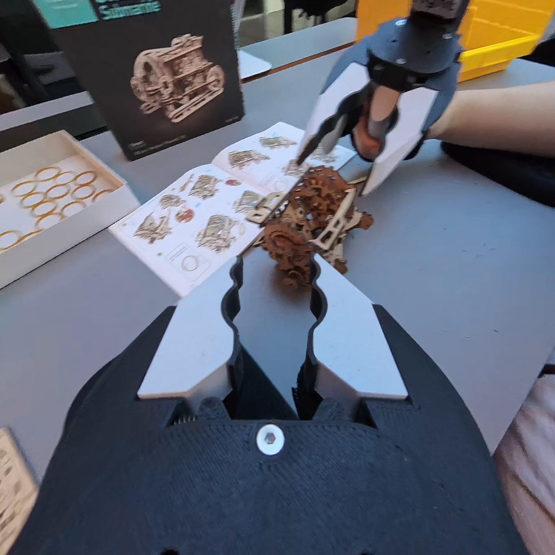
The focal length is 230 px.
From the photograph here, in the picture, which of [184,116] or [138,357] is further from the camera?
[184,116]

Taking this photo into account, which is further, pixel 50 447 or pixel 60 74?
pixel 60 74

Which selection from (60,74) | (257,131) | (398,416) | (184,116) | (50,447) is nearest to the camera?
(398,416)

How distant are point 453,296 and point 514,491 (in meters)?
0.17

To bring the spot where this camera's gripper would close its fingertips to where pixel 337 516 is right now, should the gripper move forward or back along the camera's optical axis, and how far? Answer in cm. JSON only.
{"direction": "back", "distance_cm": 11.2}

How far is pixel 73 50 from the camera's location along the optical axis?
22.8cm

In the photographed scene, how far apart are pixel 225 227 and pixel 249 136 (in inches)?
7.79

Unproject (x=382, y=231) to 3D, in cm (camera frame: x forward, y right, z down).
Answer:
(25.6, 11.5, -5.0)

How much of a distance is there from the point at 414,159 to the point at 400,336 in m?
0.34

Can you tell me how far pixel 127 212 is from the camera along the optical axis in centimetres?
26.9

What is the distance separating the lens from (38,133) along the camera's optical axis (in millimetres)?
368

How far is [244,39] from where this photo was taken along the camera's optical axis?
3007 millimetres

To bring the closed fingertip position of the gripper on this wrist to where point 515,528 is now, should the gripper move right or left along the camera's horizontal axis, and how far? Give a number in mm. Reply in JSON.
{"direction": "right", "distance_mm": 44}

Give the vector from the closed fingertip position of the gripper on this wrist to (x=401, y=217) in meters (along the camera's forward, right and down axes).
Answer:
(0.114, 0.143, -0.054)

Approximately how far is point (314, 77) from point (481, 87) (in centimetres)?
31.6

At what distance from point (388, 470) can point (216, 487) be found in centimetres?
3.3

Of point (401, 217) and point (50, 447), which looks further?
point (401, 217)

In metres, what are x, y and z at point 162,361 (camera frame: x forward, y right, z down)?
(0.072, -0.035, 0.026)

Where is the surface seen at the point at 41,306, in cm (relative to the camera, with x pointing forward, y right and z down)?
(21.2, -21.4, 2.6)

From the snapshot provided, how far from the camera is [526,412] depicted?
0.20 meters

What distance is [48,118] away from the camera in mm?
391

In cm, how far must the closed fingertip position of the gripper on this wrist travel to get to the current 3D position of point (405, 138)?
14.6

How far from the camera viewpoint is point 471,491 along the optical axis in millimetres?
46

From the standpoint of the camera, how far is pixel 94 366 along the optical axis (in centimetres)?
18.4

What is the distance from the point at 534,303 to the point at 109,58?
482mm

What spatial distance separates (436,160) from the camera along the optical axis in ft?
1.06

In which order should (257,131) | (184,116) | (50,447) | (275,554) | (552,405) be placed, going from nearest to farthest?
(275,554), (50,447), (552,405), (184,116), (257,131)
